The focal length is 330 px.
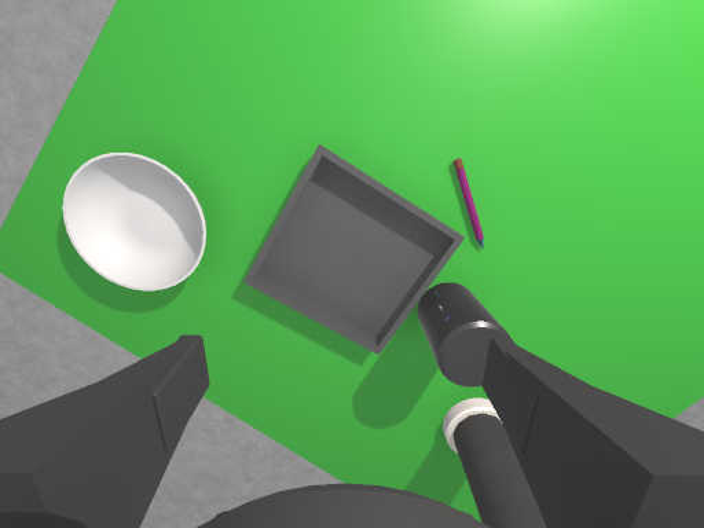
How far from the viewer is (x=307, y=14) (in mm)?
324

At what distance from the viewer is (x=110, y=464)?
69 mm

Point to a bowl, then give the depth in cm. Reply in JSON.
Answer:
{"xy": [134, 222], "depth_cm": 38.2}

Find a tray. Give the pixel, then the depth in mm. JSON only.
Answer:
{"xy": [351, 252], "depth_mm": 395}

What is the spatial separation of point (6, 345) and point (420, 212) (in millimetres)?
1954

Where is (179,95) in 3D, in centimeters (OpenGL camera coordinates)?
(-18.1, 17.6, -34.5)

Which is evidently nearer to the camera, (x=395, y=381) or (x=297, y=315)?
(x=297, y=315)

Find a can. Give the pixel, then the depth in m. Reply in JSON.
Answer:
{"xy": [458, 332], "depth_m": 0.309}

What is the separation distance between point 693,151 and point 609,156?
9.2 cm

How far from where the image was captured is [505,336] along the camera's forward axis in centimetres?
31.0

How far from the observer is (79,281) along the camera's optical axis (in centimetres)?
40.8

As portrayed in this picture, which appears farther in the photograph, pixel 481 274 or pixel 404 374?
pixel 404 374

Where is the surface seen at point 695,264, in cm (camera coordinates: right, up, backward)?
(42.2, -0.1, -40.5)

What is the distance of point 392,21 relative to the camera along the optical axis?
0.33 m

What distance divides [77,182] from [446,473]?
613 mm

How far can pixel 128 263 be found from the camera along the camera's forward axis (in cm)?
38.3

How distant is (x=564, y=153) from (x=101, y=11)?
143.0cm

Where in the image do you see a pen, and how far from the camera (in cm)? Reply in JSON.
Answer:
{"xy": [469, 201], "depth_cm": 37.1}

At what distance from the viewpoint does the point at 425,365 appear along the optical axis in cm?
44.7

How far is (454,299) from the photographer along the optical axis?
0.36 metres

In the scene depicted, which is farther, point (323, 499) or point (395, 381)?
point (395, 381)
